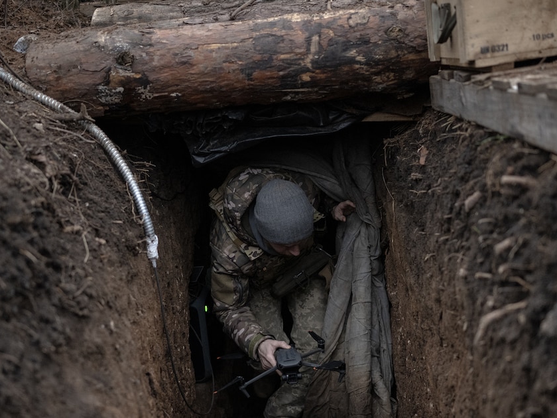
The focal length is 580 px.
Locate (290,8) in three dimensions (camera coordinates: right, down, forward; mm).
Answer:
(68, -1175, 3391)

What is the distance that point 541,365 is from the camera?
1716mm

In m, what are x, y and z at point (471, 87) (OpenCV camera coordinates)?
(0.83, -0.52, 2.48)

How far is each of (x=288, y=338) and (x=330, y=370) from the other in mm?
688

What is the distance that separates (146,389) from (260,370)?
5.29 feet

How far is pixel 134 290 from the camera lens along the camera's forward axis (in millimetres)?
2793

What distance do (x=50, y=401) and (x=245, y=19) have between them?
91.3 inches

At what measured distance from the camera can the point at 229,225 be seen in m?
3.85

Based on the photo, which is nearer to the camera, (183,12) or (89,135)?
(89,135)

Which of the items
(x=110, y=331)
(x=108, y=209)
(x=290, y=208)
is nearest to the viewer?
(x=110, y=331)

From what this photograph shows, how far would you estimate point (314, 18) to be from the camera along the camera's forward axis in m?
3.10

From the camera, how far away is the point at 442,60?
2.86 meters

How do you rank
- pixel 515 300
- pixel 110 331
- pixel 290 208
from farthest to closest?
pixel 290 208 > pixel 110 331 > pixel 515 300

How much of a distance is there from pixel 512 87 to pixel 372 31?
107 cm

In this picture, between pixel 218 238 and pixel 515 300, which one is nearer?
pixel 515 300

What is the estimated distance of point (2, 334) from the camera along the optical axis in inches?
74.7

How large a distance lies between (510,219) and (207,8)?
8.53 feet

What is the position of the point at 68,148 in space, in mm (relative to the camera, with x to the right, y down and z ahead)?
(-1025, -293, 2811)

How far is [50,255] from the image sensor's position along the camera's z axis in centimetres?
223

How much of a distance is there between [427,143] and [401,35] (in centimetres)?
58

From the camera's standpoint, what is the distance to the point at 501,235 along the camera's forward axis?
2077 millimetres

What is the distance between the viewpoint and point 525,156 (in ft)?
6.71

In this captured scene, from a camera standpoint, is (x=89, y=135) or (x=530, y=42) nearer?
(x=530, y=42)
